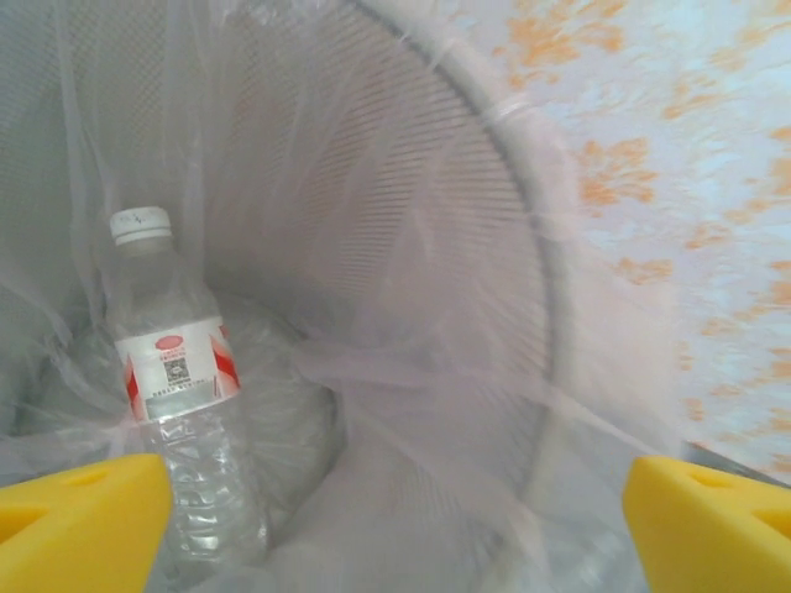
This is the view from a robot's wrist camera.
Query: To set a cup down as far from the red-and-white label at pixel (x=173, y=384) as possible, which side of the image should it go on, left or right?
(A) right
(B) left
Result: A
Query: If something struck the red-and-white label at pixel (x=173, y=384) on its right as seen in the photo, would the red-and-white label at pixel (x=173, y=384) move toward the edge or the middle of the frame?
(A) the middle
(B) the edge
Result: B
